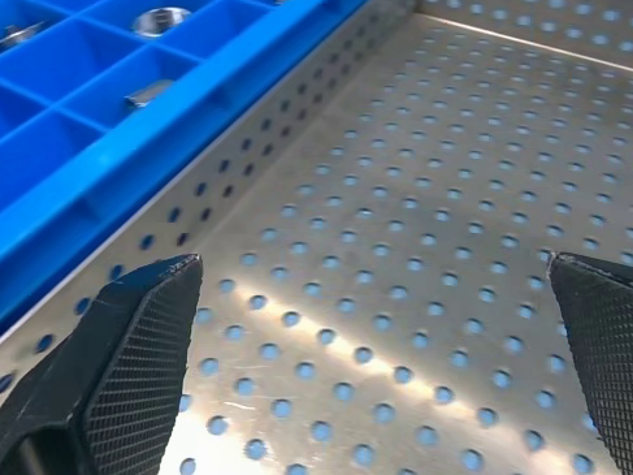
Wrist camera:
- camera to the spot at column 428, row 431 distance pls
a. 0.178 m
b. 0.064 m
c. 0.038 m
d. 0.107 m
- a. 0.178 m
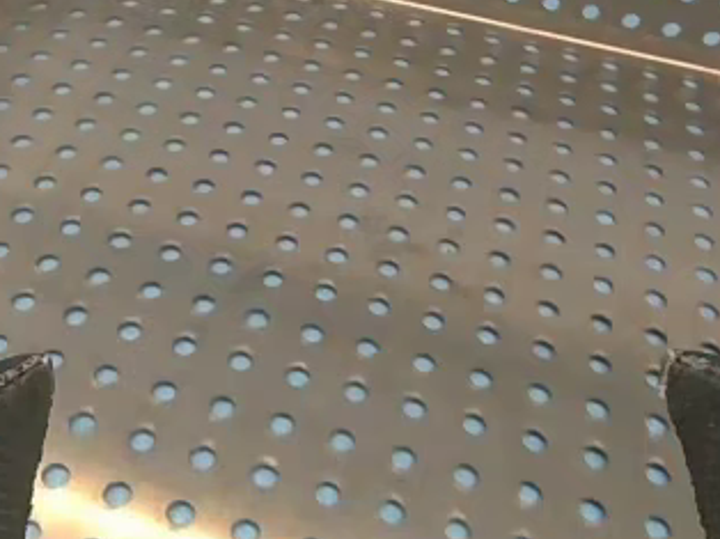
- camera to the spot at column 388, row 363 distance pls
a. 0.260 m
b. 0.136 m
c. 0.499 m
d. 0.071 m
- a. 0.260 m
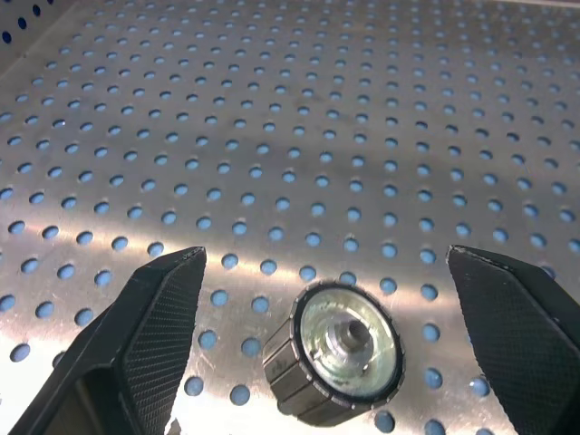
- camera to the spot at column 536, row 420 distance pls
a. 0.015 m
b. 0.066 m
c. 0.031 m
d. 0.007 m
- b. 0.066 m
